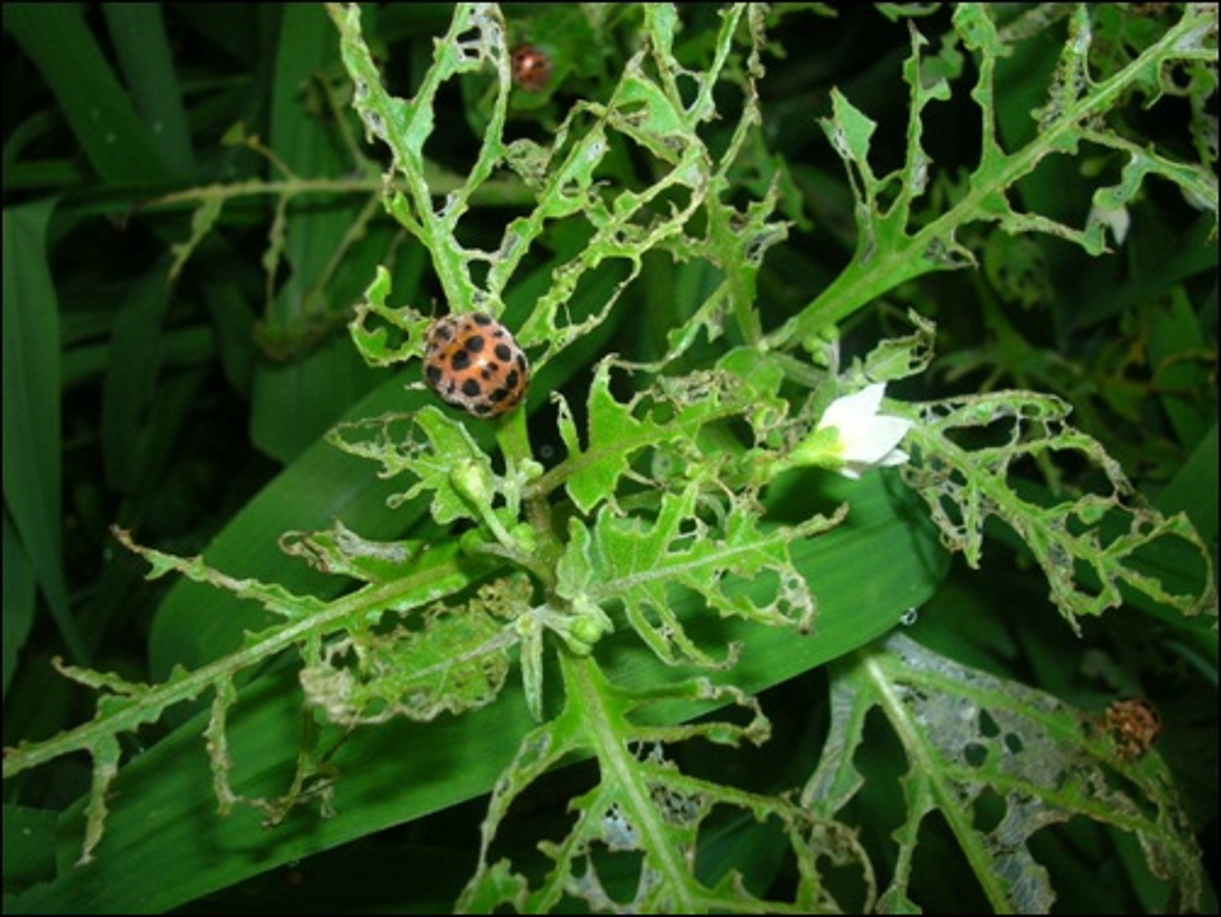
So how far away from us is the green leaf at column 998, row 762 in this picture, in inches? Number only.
5.5

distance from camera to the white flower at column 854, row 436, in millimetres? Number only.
126

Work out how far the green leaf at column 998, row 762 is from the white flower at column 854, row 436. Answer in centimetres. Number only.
2.9

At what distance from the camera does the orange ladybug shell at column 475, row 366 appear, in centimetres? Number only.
12.0

